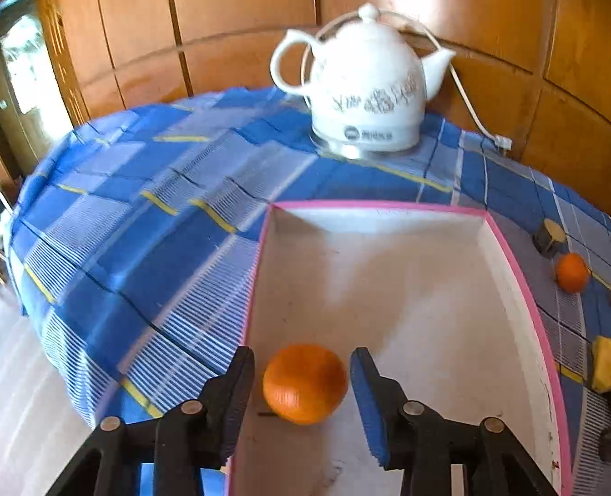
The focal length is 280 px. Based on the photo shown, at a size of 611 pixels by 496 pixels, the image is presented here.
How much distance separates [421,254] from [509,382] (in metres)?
0.119

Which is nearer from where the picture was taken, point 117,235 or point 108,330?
point 108,330

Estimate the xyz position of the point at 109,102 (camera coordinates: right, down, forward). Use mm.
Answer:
(-734, -589, 769)

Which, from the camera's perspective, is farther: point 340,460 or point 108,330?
point 108,330

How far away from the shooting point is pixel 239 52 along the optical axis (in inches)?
19.51

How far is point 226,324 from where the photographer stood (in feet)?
0.581

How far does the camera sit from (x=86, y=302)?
18.8cm

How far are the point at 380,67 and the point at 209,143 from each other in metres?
0.231

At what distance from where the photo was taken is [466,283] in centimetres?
18.6

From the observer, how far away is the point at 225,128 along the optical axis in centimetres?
36.8

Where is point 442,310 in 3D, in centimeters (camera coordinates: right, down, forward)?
(9.5, 4.1, 17.3)

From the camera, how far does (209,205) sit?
0.247 metres

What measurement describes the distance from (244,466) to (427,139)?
1.452 feet

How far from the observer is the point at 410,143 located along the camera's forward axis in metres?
0.325

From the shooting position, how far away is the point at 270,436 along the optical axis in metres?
0.123

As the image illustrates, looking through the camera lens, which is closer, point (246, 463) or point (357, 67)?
point (246, 463)

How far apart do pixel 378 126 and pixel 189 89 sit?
1.924 feet

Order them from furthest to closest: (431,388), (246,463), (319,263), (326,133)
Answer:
1. (326,133)
2. (319,263)
3. (431,388)
4. (246,463)

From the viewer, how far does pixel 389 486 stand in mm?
100

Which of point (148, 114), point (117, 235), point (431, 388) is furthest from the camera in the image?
point (148, 114)

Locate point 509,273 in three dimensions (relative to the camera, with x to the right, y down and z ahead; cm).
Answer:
(14.9, 1.4, 16.5)

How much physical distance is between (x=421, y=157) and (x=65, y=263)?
0.451 meters

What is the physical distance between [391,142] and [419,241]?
0.154 metres
